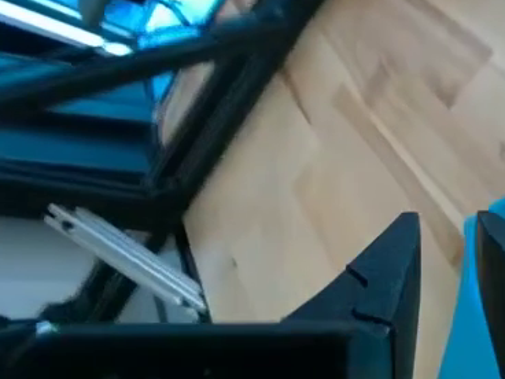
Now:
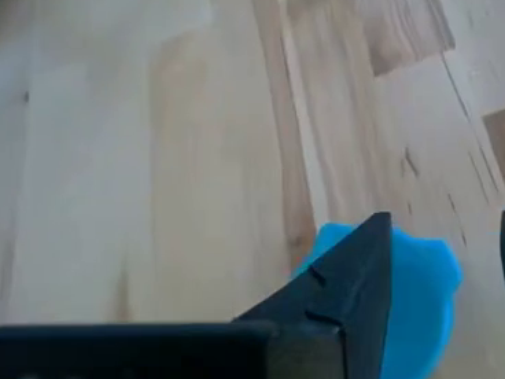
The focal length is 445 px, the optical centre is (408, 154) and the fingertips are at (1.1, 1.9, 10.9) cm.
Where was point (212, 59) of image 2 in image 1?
[333, 167]
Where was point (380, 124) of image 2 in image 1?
[470, 137]
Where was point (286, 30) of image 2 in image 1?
[372, 116]
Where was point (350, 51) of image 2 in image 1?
[422, 102]
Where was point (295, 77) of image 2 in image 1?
[394, 142]
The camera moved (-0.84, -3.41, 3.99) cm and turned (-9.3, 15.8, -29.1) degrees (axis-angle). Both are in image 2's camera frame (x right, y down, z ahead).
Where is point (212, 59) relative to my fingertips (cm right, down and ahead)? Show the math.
Same point in image 1: (333, 167)
Lens distortion: small
With the camera's turn undone = (333, 167) rotated by (9.3, -15.8, 29.1) degrees = (223, 20)
Parallax in y = 20 − 59 = -39 px
Pixels from centre = 20 − 154 = -134 px
Depth = (focal length × move down − pixels from centre × move ahead) / parallax = (445 × (-3.41) − (-134) × 3.99) / (-39) = (-1517.45 − (-534.66)) / (-39) = -982.79 / (-39) = 25.2 cm
Right of the camera ≈ -11.3 cm
Down from the camera ≈ -5.4 cm
From the fingertips = (right, down, depth) − fingertips = (-11.3, -5.4, 25.2) − (1.1, 1.9, 10.9) = (-12.4, -7.3, 14.3) cm
Between the fingers? no
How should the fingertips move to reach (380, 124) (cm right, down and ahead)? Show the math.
Same point in image 1: (470, 137)
Lens distortion: small
With the camera's turn undone = (470, 137) rotated by (9.3, -15.8, 29.1) degrees = (370, 68)
Parallax in y = 68 − 124 = -56 px
Pixels from centre = 68 − 154 = -86 px
Depth = (focal length × move down − pixels from centre × move ahead) / parallax = (445 × (-3.41) − (-86) × 3.99) / (-56) = (-1517.45 − (-343.14)) / (-56) = -1174.31 / (-56) = 21.0 cm
Right of the camera = (x − centre x) × depth / focal length = (380 − 408) × 21.0 / 445 = -1.3 cm
Down from the camera = (y − centre y) × depth / focal length = (124 − 154) × 21.0 / 445 = -1.4 cm
From the fingertips = (right, down, depth) − fingertips = (-1.3, -1.4, 21.0) − (1.1, 1.9, 10.9) = (-2.4, -3.3, 10.1) cm
Between the fingers? no
